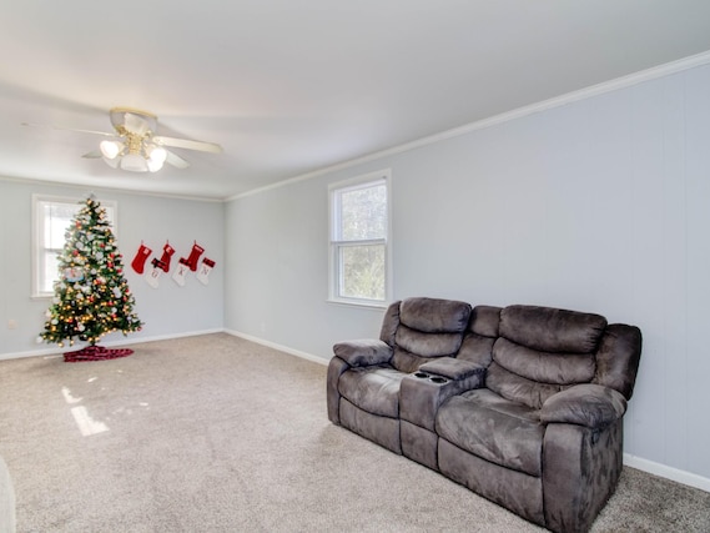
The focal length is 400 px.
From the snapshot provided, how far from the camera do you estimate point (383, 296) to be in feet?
14.5

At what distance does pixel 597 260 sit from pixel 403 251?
5.78 ft

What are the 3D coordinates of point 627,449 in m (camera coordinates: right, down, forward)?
(1.78, 1.20, 2.68)

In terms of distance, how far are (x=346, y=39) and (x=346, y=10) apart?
0.81 ft

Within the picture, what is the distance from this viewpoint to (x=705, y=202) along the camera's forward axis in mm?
2386

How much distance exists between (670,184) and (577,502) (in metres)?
1.93

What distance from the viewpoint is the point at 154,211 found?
6.58 meters

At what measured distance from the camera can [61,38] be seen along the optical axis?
2.06 meters

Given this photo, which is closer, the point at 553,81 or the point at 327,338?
the point at 553,81

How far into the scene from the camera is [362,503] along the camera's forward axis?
2214 mm

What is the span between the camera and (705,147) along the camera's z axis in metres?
2.39

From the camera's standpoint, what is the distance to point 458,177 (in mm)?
3622

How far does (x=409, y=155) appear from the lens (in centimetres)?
404

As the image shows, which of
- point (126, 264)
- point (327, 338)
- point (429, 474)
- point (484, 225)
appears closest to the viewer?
point (429, 474)

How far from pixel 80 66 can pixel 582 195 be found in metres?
3.32

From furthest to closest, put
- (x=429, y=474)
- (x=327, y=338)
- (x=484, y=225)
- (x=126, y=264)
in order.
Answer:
(x=126, y=264), (x=327, y=338), (x=484, y=225), (x=429, y=474)

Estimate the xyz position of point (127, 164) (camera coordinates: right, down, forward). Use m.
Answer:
(-1.72, -0.77, 3.03)

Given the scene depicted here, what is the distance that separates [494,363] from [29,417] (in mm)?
3836

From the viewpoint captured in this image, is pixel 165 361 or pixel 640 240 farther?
pixel 165 361

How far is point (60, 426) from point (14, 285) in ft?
10.9

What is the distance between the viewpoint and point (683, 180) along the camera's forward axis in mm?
2459

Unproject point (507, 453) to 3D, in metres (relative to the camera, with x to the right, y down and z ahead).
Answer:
(0.79, 0.97, 2.11)

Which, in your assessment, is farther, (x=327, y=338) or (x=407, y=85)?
(x=327, y=338)
